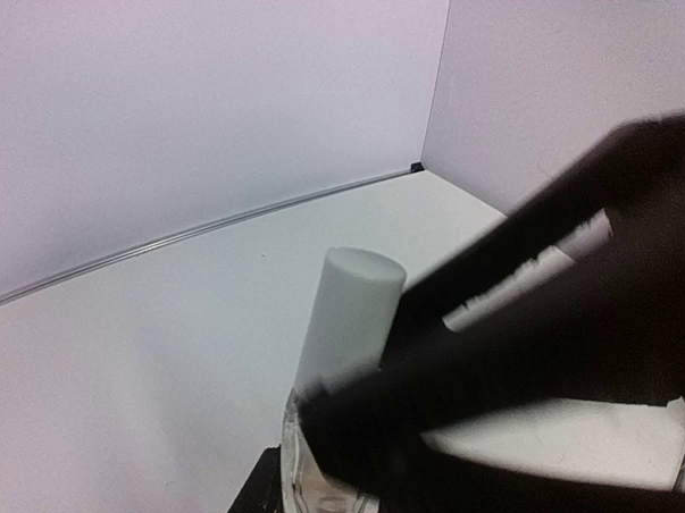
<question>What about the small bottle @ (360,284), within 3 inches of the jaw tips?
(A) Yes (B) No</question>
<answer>A</answer>
